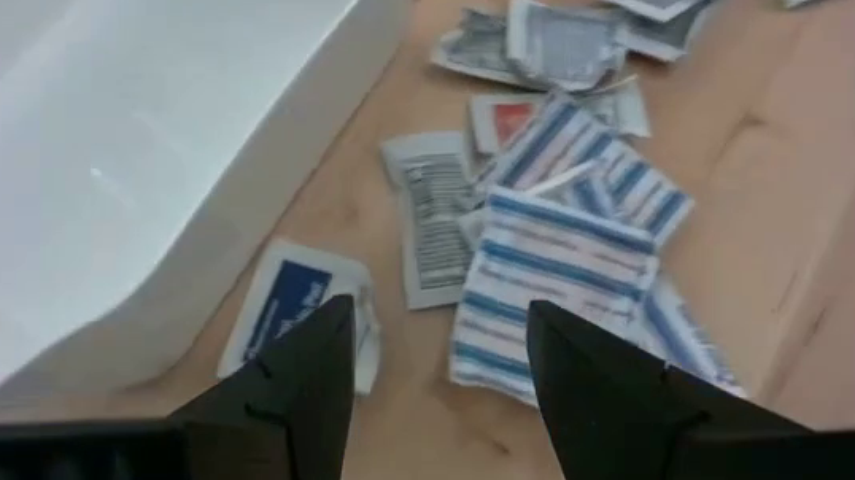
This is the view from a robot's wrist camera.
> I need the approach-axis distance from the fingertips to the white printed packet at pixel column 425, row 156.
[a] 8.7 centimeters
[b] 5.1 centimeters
a
